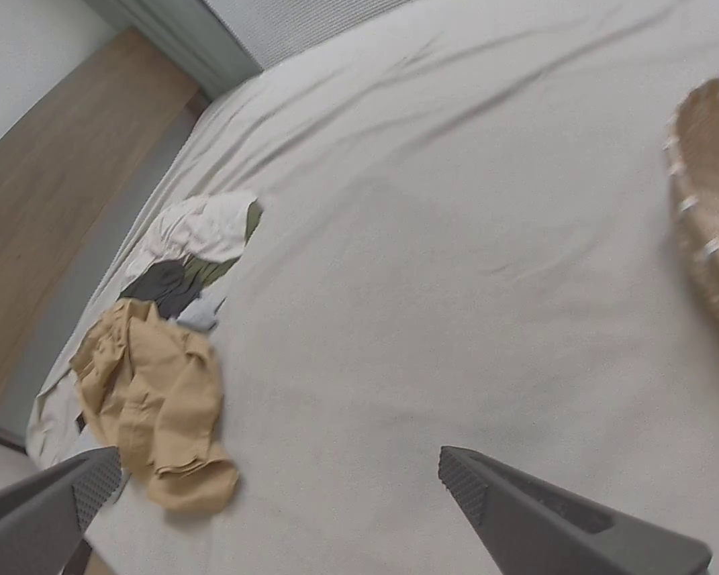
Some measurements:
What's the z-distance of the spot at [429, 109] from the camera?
Depth: 20.1 inches.
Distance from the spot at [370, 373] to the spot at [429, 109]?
Just about 16.0 inches.
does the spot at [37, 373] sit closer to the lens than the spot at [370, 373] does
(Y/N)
N
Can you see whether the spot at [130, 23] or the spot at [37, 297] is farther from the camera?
Farther: the spot at [130, 23]
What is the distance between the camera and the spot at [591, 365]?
Looks like 9.7 inches.
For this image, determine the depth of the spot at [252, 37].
It's 43.9 inches away.
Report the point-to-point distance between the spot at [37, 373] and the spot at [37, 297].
It's about 9.0 inches.
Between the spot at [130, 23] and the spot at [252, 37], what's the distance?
I get 19.4 inches.
